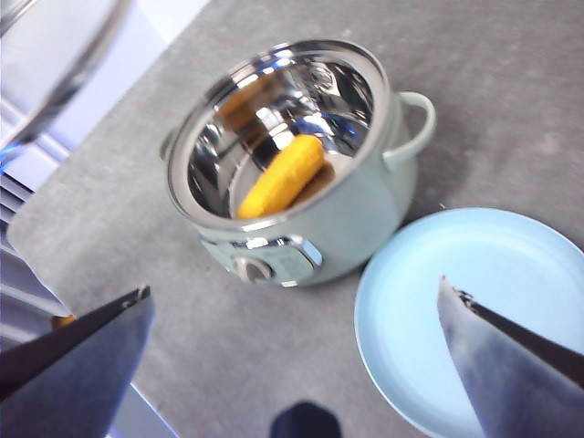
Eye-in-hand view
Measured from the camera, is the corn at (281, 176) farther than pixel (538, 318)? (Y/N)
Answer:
Y.
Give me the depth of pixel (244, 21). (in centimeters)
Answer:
81.3 centimeters.
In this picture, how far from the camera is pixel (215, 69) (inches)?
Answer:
29.9 inches.
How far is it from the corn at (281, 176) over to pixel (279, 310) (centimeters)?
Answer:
14.5 centimeters.
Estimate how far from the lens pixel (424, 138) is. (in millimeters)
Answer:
337 millimeters.
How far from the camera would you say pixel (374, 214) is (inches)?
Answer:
14.6 inches.
